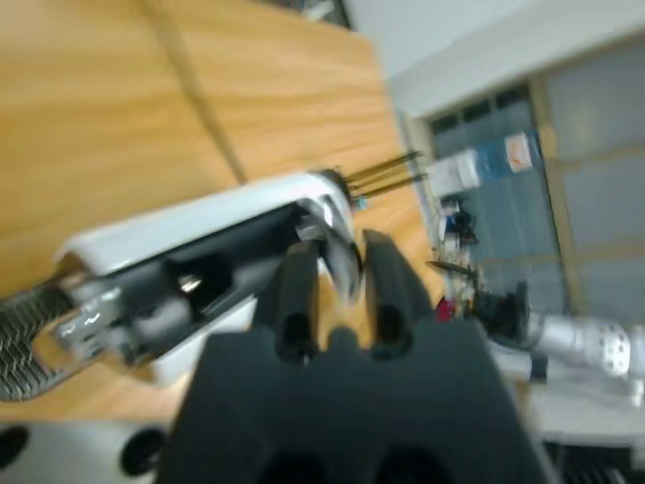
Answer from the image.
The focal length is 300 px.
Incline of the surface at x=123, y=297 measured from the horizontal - 31°
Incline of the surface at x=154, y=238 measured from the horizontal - 28°
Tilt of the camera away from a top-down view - 49°
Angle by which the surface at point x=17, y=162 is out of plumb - 90°
